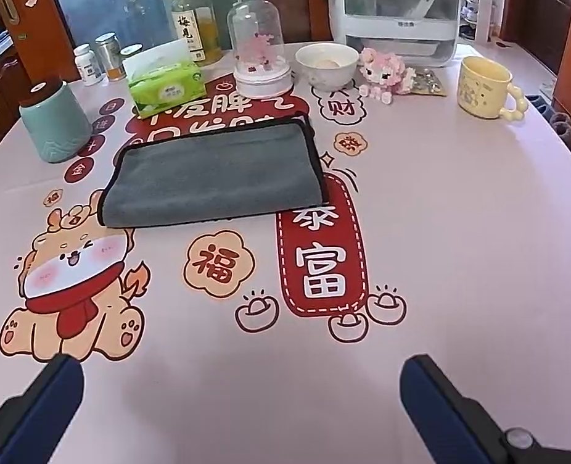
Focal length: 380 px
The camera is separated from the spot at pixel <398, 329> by 35.8 centimetres.
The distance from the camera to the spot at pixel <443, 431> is 8.6 centimetres.
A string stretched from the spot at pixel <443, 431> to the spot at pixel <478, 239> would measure 38.8 centimetres.
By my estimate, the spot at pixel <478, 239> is 42.0 centimetres from the camera.
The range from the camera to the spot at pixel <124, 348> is 35.7 centimetres.
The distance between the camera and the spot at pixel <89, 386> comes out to 32.9 centimetres.
